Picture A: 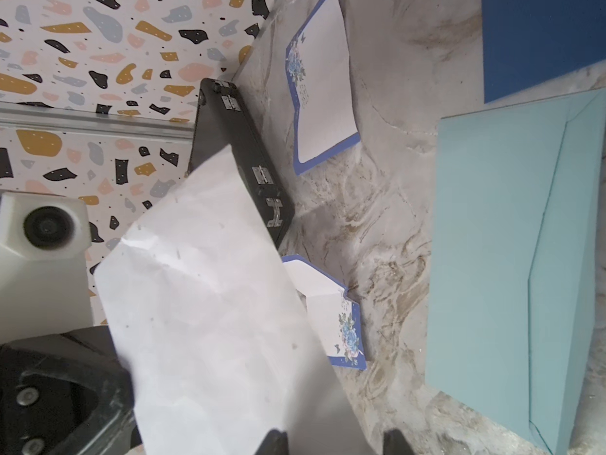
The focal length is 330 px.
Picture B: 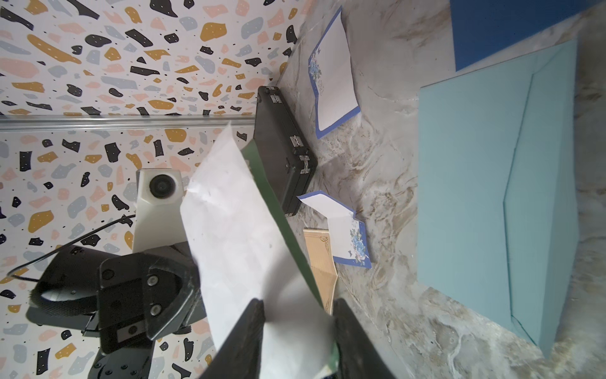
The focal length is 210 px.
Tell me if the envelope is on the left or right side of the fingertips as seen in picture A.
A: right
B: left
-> A
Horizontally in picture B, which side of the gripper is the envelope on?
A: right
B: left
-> A
